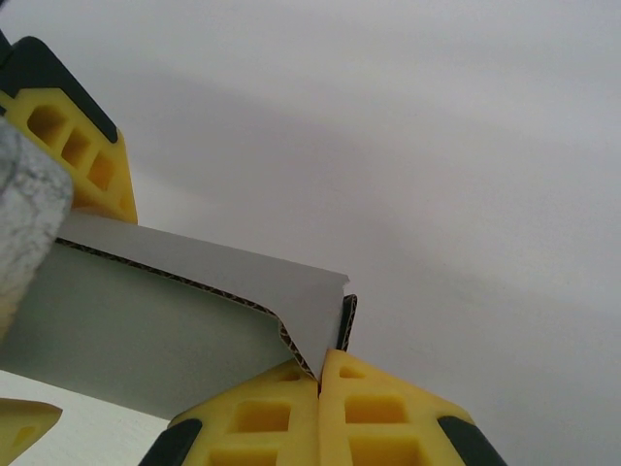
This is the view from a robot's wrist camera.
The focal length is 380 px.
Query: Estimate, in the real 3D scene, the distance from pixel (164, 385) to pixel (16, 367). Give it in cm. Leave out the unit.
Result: 4.4
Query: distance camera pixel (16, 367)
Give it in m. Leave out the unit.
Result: 0.105
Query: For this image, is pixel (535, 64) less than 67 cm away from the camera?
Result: yes
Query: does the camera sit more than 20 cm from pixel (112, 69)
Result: yes
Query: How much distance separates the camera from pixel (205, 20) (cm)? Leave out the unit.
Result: 34.0
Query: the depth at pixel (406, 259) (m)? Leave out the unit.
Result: 0.218
